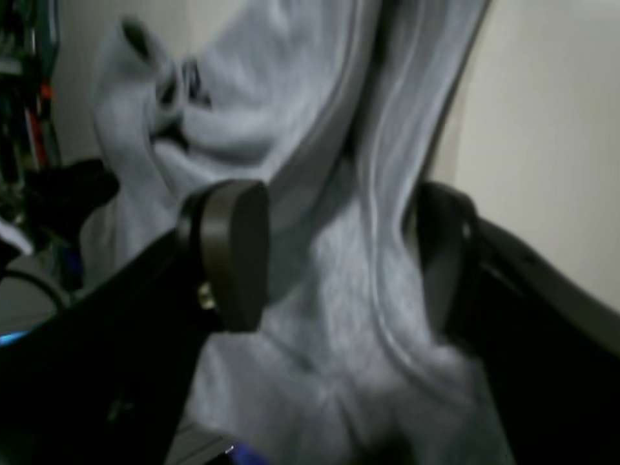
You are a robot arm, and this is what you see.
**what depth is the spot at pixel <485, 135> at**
11.0 cm

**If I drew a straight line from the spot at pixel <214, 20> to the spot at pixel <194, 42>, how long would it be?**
2.2 cm

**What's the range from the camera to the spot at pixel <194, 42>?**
24.9 cm

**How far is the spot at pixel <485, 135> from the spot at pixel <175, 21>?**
25.9 cm

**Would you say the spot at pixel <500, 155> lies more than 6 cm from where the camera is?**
yep

